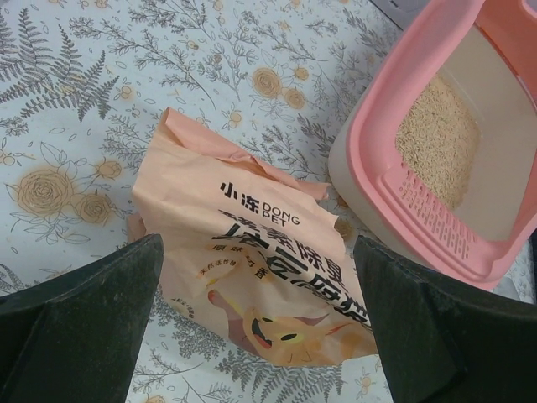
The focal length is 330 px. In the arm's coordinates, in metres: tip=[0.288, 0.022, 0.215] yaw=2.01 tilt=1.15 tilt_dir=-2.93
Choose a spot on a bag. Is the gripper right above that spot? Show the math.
Bag: pixel (258, 268)
Spot straight below the gripper: (215, 253)
Offset right in the image ~ 0.028 m
Offset up in the image ~ -0.009 m
Image right, in the arm's axes = (cos(yaw), sin(yaw)) = (cos(2.01), sin(2.01)) = (-0.425, 0.905)
Image up, in the arm's axes = (-sin(yaw), cos(yaw)) = (-0.905, -0.425)
Move = offset right * image right + offset up * image up = 0.028 * (-0.425, 0.905) + (-0.009) * (-0.905, -0.425) = (-0.004, 0.029) m
New position = tip + move = (0.288, 0.022) + (-0.004, 0.029) = (0.284, 0.051) m
Length of the move = sqrt((-0.004)**2 + 0.029**2) = 0.029 m
Lined up (within 0.02 m)? 0.029 >= 0.02, so no
